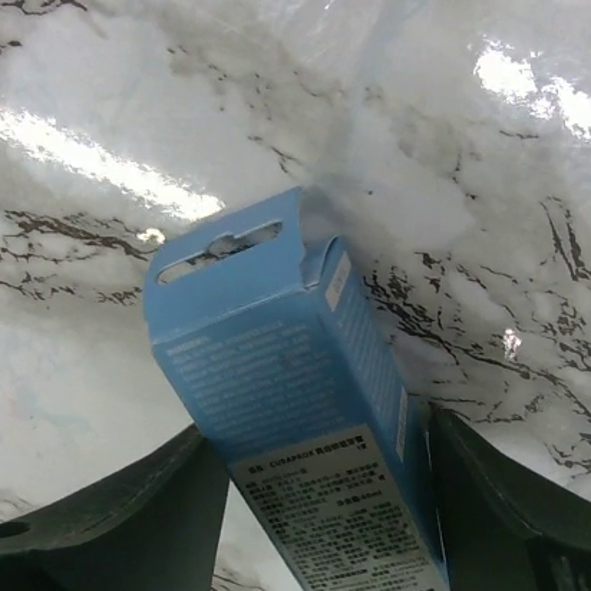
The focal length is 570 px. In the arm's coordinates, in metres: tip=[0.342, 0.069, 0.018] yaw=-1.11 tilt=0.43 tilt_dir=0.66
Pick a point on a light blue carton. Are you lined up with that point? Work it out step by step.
Light blue carton: pixel (267, 343)
Where the gripper would land: (329, 421)
Gap right in the picture ≈ -0.006 m
Gap up in the picture ≈ 0.037 m
Picture right, in the arm's axes = (cos(yaw), sin(yaw)) = (cos(-1.11), sin(-1.11)) = (0.445, -0.896)
Picture up, in the arm's axes = (-sin(yaw), cos(yaw)) = (0.896, 0.445)
Move = gap right × picture right + gap up × picture up = -0.006 × (0.445, -0.896) + 0.037 × (0.896, 0.445) = (0.030, 0.022) m
Goal = tip + move = (0.342, 0.069) + (0.030, 0.022) = (0.372, 0.091) m
Length of the move = √(0.030² + 0.022²) = 0.037 m
Lined up (within 0.02 m)? 0.037 ≥ 0.02, so no
